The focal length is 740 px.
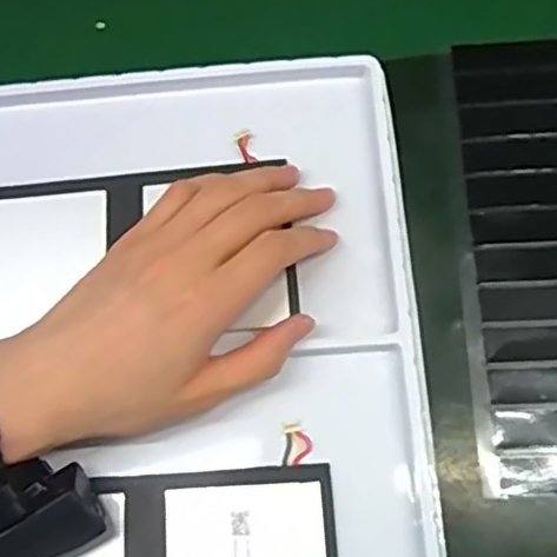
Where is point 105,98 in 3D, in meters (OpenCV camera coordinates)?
(-0.096, -0.100, 0.411)

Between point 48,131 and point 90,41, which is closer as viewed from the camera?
point 48,131

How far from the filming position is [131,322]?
318 millimetres

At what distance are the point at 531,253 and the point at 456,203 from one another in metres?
0.05

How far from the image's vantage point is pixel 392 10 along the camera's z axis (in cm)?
50.4

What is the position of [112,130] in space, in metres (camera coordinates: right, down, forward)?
(-0.091, -0.081, 0.403)

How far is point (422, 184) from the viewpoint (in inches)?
16.42

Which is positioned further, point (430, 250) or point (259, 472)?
point (430, 250)

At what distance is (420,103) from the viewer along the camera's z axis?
43.3 centimetres

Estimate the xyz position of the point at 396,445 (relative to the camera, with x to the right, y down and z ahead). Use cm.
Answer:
(5.6, 8.0, 35.2)

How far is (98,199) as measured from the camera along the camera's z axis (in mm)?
391

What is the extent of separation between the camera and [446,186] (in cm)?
42.0

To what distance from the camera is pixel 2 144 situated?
404mm

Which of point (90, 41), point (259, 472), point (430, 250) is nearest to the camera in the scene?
point (259, 472)

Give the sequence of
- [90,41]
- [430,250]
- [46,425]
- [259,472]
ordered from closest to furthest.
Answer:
1. [46,425]
2. [259,472]
3. [430,250]
4. [90,41]

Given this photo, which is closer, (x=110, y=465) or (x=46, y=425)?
(x=46, y=425)

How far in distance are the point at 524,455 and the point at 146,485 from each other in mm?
188

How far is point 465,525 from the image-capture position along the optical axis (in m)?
0.37

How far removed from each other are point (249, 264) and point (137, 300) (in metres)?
0.05

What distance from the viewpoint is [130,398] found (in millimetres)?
322

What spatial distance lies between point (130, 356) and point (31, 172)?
0.14 m

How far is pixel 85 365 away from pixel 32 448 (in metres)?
0.04

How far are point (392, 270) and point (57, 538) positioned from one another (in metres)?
0.20
